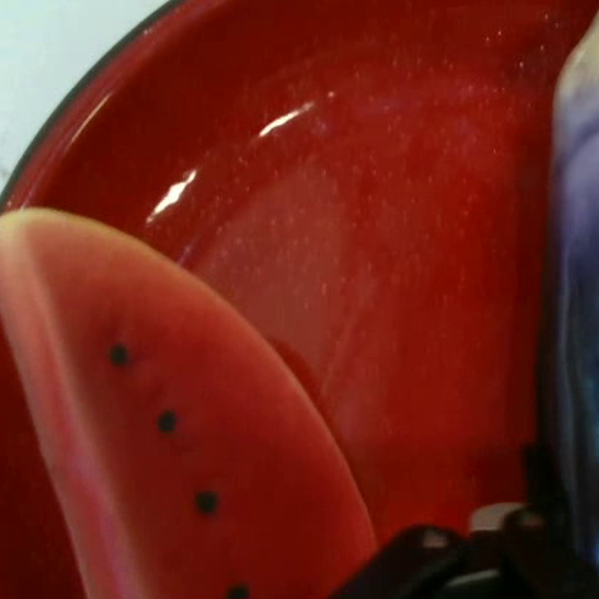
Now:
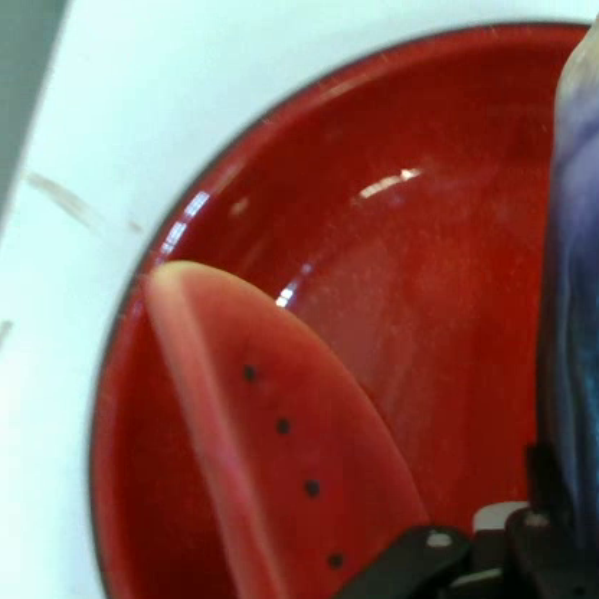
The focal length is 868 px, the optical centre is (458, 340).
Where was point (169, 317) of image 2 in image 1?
[4, 286]
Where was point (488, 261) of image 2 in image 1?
[436, 200]
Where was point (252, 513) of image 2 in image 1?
[124, 541]
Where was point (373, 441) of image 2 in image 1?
[297, 428]
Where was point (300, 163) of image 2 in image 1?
[195, 83]
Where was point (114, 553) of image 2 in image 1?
out of view
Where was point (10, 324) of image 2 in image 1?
out of view
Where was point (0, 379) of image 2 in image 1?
out of view
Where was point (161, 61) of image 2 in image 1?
out of view
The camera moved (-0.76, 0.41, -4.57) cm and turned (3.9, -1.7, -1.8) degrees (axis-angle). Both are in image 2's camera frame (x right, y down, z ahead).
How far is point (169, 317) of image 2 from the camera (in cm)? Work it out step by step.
Same point in image 1: (4, 286)
Lens distortion: small
Corrected for the turn = (4, 286) rotated by (-3.9, 1.7, 1.8) degrees = (38, 332)
Shift in x = 38 - 169 = -131 px
Pixels from centre = 38 - 458 = -420 px
Depth = (focal length * move right - pixels from centre * move ahead) / shift = (868 * (-0.76) - (-420) * (-4.57)) / (-131) = (-659.68 - 1919.4) / (-131) = -2579.08 / (-131) = 19.7 cm
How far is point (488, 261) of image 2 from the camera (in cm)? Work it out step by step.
Same point in image 1: (436, 200)
Lens distortion: small
Corrected for the turn = (436, 200) rotated by (-3.9, 1.7, 1.8) degrees = (465, 260)
Shift in x = 465 - 488 = -23 px
Pixels from centre = 465 - 458 = 7 px
Depth = (focal length * move right - pixels from centre * move ahead) / shift = (868 * (-0.76) - 7 * (-4.57)) / (-23) = (-659.68 - (-31.99)) / (-23) = -627.69 / (-23) = 27.3 cm
